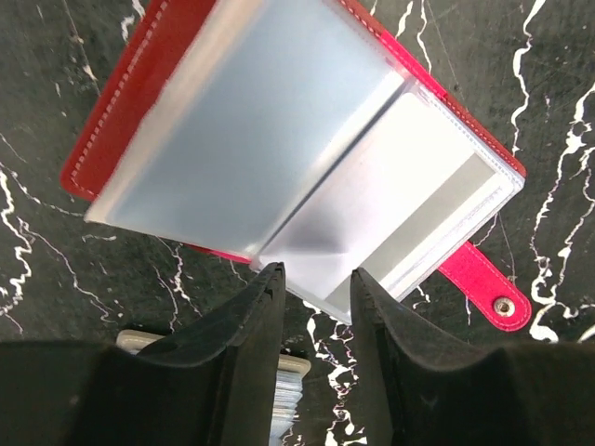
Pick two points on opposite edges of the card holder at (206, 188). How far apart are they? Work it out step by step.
Physical size ≈ 14.3 cm
Opposite edges: (117, 68), (489, 217)
Apparent size = √((489 - 117)² + (217 - 68)²) = 401 px
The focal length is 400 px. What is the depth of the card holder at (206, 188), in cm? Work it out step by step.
Distance = focal length × physical size / apparent size = 400 × 14.3 / 401 = 14.3 cm
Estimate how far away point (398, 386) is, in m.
0.066
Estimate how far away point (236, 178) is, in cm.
13.3
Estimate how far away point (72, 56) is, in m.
0.128
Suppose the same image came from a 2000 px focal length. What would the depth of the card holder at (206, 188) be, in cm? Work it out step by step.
Distance = focal length × physical size / apparent size = 2000 × 14.3 / 401 = 71.3 cm
